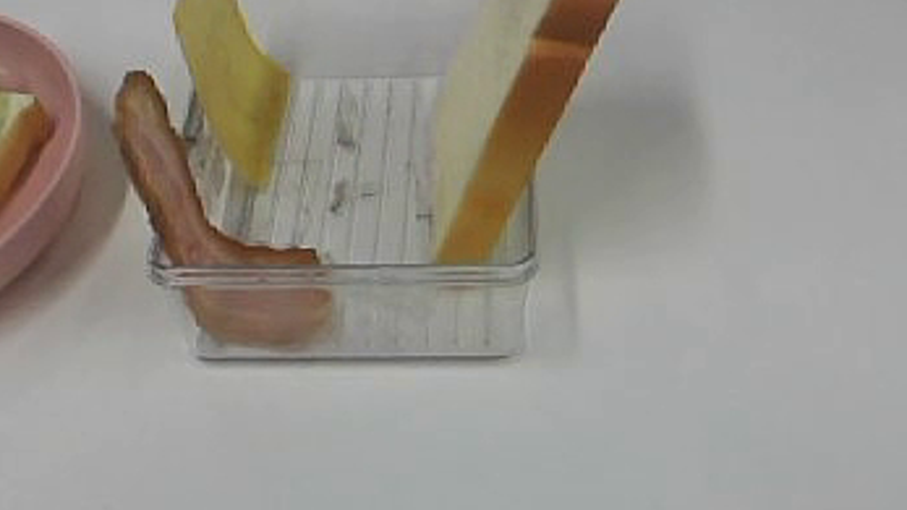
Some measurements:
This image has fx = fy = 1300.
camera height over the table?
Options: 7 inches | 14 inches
14 inches
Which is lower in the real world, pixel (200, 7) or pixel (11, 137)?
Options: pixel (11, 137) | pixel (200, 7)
pixel (11, 137)
